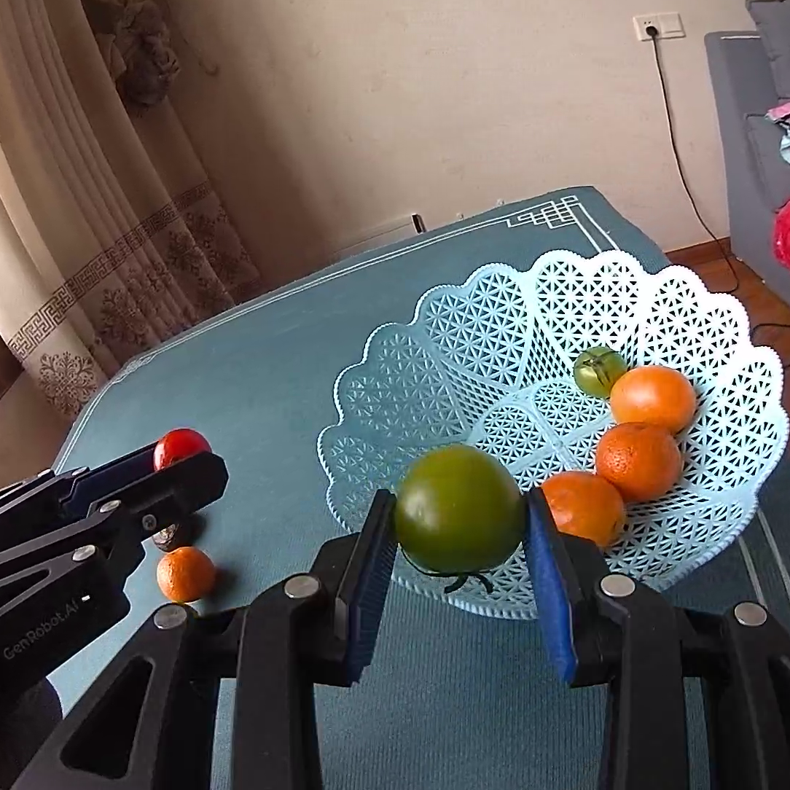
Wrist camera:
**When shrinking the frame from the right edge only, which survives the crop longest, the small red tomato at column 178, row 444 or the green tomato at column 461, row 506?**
the small red tomato

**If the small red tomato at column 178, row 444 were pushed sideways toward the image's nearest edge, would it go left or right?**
left

